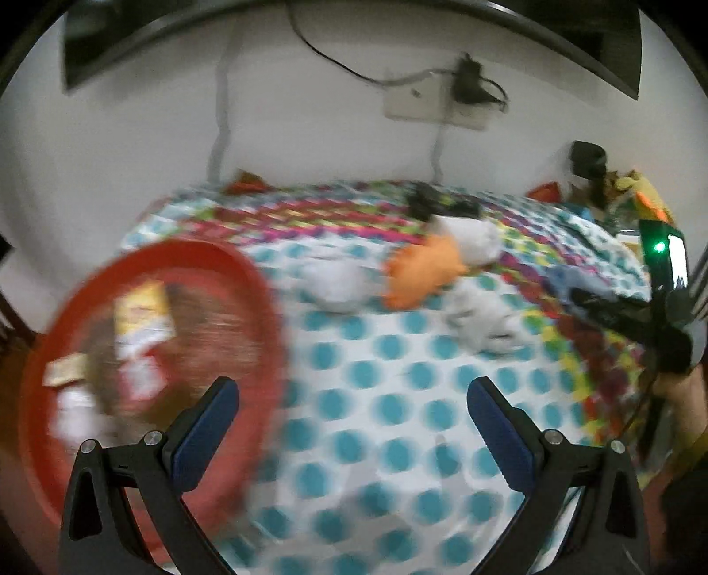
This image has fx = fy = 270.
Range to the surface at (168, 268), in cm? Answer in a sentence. From the lens, the surface at (168, 268) is about 26.8 cm away.
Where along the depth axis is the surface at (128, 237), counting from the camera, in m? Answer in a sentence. From the lens, the surface at (128, 237) is about 0.299 m away.
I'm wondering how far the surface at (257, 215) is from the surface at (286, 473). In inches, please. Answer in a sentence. The segment joining the surface at (286, 473) and the surface at (257, 215) has a length of 12.5 in.
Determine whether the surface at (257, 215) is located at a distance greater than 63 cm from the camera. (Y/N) N
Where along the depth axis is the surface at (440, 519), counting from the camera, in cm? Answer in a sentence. The distance from the camera to the surface at (440, 519) is 12.0 cm.
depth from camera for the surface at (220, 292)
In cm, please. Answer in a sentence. The z-distance from the camera to the surface at (220, 292) is 24.8 cm.
